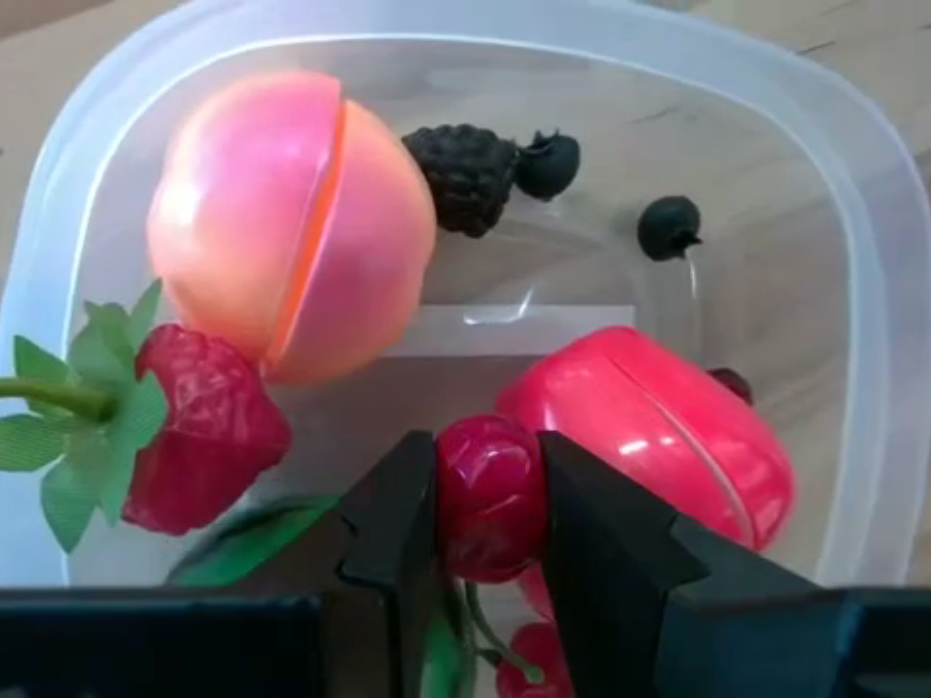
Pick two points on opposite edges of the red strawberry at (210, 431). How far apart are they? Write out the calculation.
Actual size ≈ 3.1 cm
Edges: (202, 527), (218, 339)
Size in the image = √((218 - 202)² + (527 - 339)²) = 189 px
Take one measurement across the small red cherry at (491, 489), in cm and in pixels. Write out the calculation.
Actual size ≈ 2.5 cm
Edges: (491, 415), (491, 582)
Size in the image = 582 - 415 = 167 px
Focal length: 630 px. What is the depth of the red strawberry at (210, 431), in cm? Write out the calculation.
Distance from the camera = focal length × actual size / size in the image = 630 × 3.1 / 189 = 10.3 cm
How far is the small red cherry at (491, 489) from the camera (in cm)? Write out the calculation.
Distance from the camera = focal length × actual size / size in the image = 630 × 2.5 / 167 = 9.4 cm
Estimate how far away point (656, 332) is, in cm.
16.5
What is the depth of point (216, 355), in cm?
9.9
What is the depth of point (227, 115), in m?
0.102
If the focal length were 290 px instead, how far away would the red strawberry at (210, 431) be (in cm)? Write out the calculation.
Distance from the camera = focal length × actual size / size in the image = 290 × 3.1 / 189 = 4.8 cm
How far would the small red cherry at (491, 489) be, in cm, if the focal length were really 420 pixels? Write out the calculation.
Distance from the camera = focal length × actual size / size in the image = 420 × 2.5 / 167 = 6.3 cm
